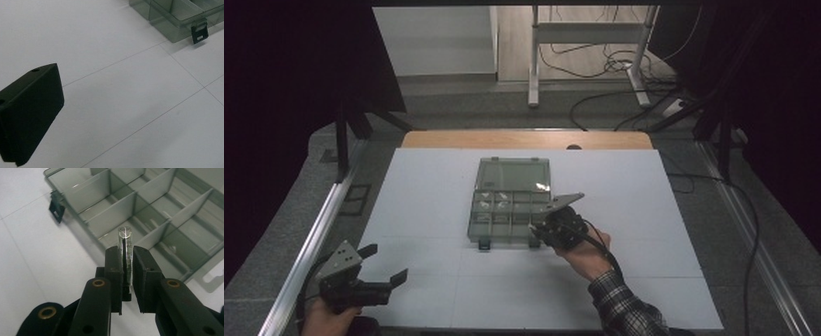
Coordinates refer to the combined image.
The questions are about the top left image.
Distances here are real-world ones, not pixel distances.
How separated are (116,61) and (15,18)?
183 millimetres

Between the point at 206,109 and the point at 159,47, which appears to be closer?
the point at 206,109

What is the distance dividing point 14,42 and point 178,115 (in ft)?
0.788

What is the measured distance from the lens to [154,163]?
16.0 centimetres

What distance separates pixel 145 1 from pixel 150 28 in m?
0.041

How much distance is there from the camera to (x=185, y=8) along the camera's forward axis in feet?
0.842

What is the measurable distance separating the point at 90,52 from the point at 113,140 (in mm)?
128

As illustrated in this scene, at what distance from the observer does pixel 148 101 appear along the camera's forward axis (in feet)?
0.652

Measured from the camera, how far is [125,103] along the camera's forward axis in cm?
19.9

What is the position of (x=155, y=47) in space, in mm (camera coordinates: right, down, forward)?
(63, -53, 251)

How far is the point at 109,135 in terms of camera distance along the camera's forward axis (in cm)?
17.9

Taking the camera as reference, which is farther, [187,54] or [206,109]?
[187,54]

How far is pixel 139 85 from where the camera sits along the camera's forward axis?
213 millimetres

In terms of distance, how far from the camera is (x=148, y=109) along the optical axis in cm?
19.3

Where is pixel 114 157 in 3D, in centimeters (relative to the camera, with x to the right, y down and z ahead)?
(0.2, 6.9, 16.5)

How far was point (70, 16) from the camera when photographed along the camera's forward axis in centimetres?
29.9

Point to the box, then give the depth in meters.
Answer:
(190,8), 0.247 meters

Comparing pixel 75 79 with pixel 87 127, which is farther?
pixel 75 79
